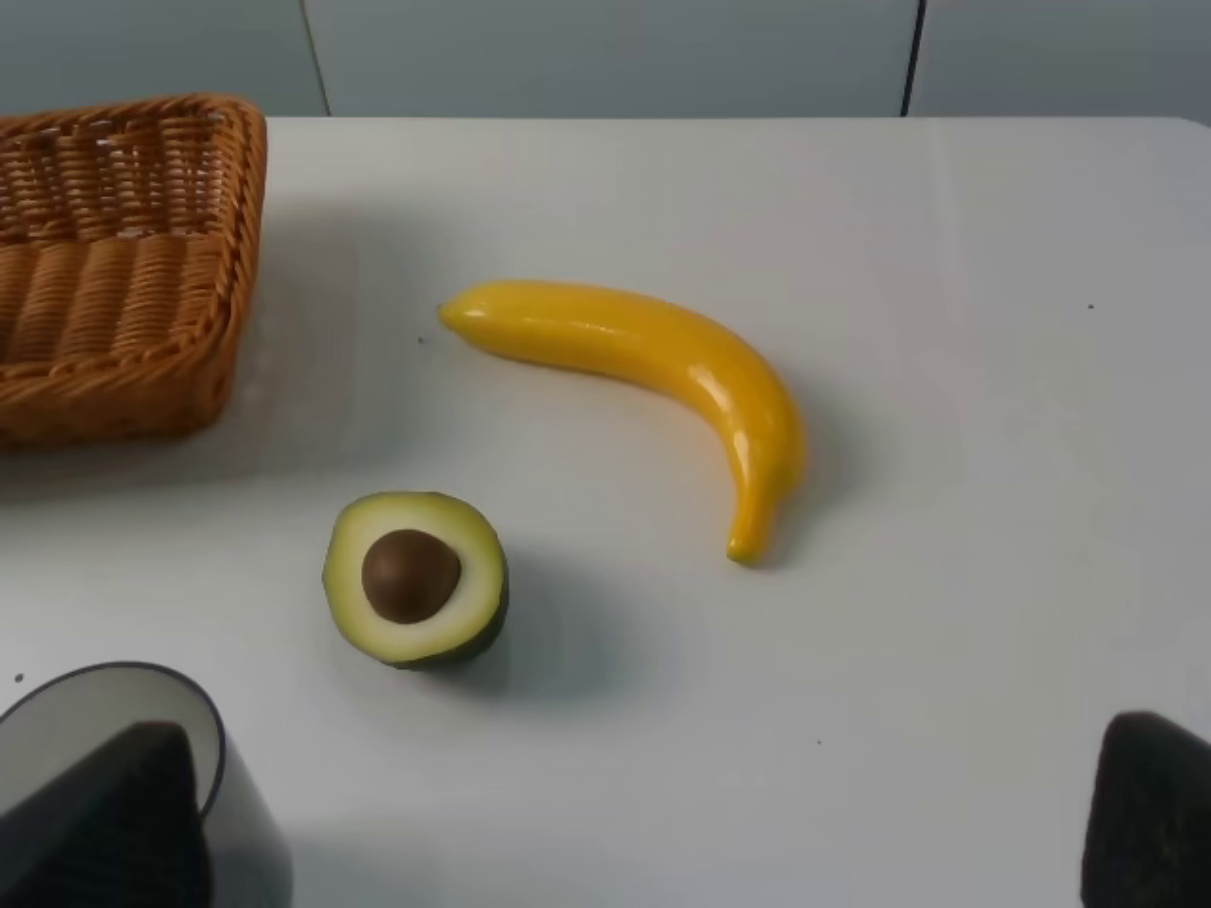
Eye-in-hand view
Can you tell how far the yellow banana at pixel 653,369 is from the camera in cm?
roughly 50.3 centimetres
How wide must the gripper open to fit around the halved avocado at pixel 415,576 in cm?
roughly 6.5 centimetres
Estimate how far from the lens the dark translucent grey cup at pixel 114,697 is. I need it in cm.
roughly 31.5 centimetres
